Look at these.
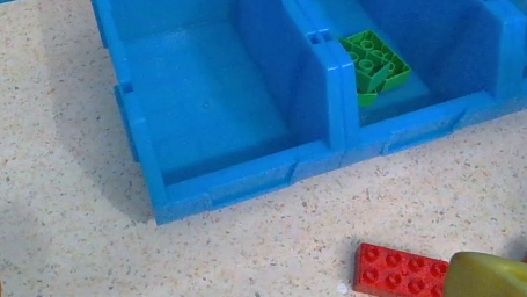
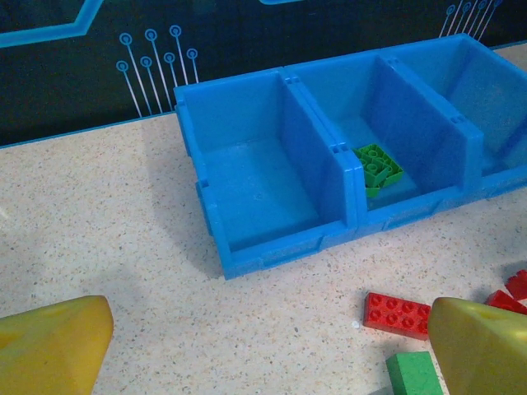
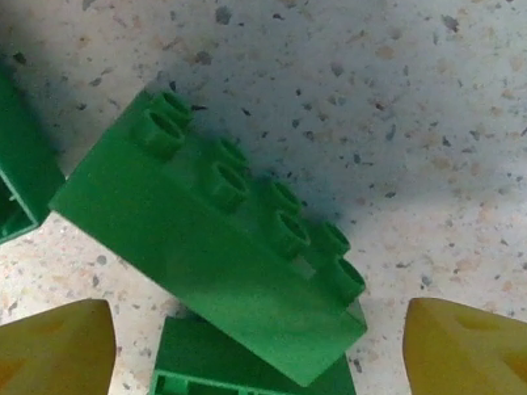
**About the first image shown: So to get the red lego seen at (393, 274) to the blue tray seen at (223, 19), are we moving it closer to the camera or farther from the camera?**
farther

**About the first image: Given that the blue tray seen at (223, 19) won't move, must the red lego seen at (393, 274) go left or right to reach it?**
left

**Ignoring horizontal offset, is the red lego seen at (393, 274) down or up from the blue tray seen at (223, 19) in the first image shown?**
down

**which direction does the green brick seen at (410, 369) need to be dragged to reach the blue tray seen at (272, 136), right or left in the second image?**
left

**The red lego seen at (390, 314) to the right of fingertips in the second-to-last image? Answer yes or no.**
yes

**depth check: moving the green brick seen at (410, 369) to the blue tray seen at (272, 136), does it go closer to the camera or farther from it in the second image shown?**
farther

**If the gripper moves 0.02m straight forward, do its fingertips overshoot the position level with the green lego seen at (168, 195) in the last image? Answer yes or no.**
yes

